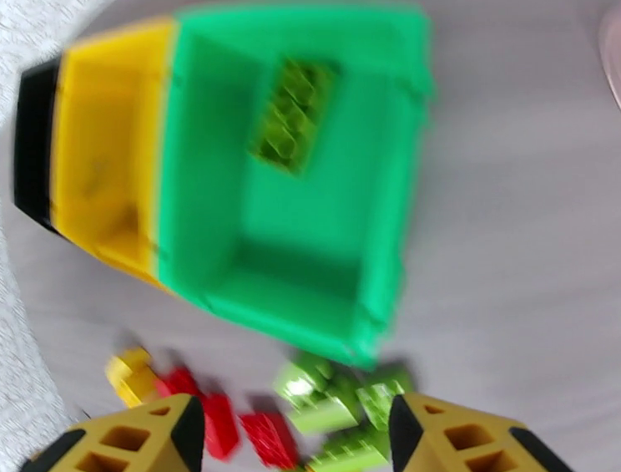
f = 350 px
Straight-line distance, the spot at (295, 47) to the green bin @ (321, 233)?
0.112 m

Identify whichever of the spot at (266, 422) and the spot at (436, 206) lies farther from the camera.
the spot at (266, 422)

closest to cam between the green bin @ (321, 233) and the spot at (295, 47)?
the spot at (295, 47)

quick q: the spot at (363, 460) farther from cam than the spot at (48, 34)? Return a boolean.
false

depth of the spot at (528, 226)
0.173 m

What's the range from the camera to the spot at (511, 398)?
0.194 m

